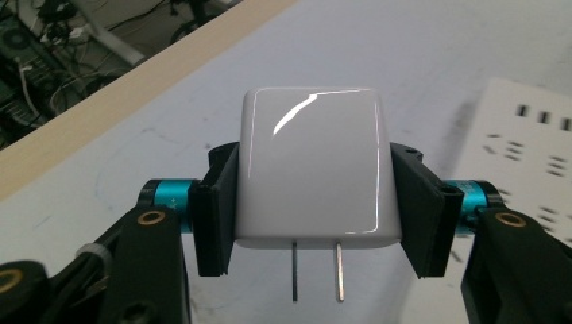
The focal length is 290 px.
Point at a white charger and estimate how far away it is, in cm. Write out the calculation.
Location: (316, 203)
Endpoints: (238, 194), (395, 194)
Size in the image = 395 − 238 = 157 px
Actual size ≈ 4.8 cm
Depth = focal length × actual size / size in the image = 290 × 4.8 / 157 = 8.9 cm
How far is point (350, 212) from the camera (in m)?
0.085
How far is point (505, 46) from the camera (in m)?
0.299
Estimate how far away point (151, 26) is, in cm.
149.2
